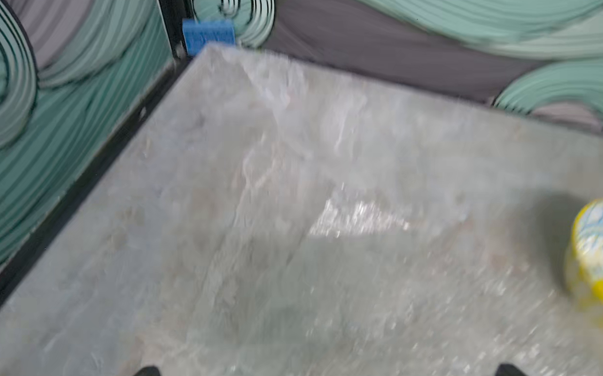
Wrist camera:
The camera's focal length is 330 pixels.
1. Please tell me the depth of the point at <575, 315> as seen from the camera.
Approximately 247 millimetres.
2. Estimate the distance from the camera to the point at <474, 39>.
About 395 millimetres from the camera.
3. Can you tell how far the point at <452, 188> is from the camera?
It's about 323 millimetres away.
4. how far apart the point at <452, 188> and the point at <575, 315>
The distance is about 140 millimetres.
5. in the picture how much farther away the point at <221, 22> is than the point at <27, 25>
Something like 178 millimetres.
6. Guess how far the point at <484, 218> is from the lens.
302 millimetres or so.
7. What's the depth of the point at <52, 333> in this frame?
It's about 249 millimetres away.
